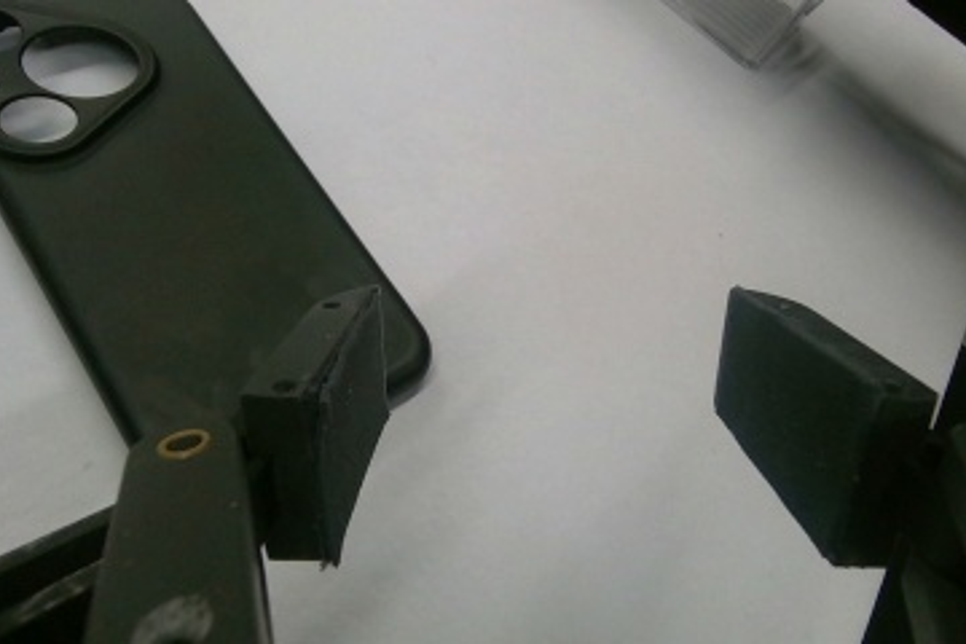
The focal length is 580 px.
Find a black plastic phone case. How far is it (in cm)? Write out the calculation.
Pixel: (183, 234)
Opposite edges: (38, 271), (281, 133)
Apparent span = √((281 - 38)² + (271 - 133)²) = 279 px
Real span ≈ 7.6 cm
Depth = focal length · real span / apparent span = 580 · 7.6 / 279 = 15.8 cm
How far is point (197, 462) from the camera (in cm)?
6.6
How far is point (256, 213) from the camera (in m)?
0.166
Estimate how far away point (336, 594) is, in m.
0.137
